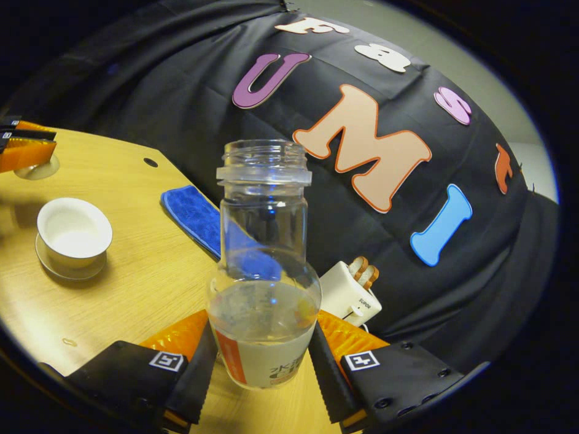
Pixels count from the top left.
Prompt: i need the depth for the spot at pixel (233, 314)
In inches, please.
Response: 3.0

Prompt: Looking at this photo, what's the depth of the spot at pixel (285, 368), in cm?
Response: 8.5

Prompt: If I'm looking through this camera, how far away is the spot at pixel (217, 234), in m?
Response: 0.435

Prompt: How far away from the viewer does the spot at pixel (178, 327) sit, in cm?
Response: 8.9

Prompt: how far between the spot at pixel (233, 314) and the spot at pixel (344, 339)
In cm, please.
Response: 6.7

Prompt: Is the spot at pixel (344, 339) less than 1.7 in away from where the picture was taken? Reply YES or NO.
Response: NO

